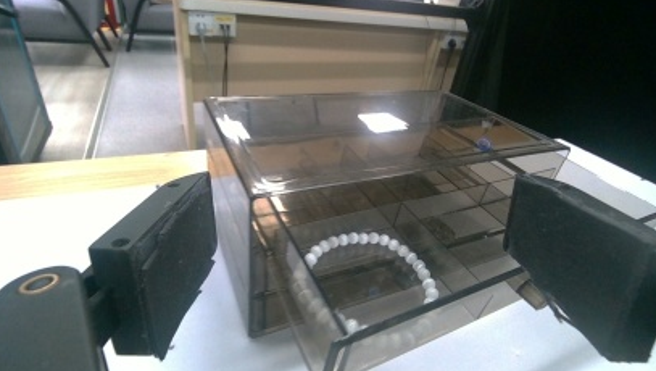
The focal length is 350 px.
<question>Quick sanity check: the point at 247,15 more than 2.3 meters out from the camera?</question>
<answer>no</answer>
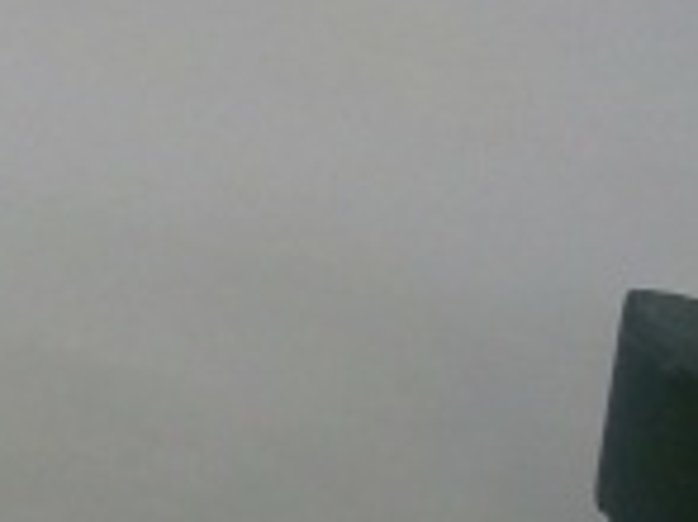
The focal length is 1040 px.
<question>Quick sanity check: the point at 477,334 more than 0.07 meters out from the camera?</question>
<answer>yes</answer>
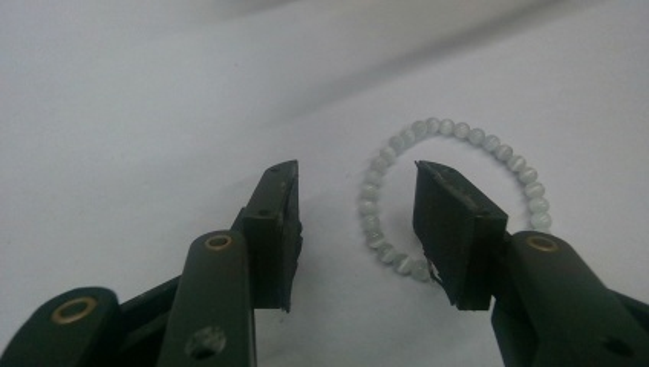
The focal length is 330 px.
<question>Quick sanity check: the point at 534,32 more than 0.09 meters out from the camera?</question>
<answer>yes</answer>
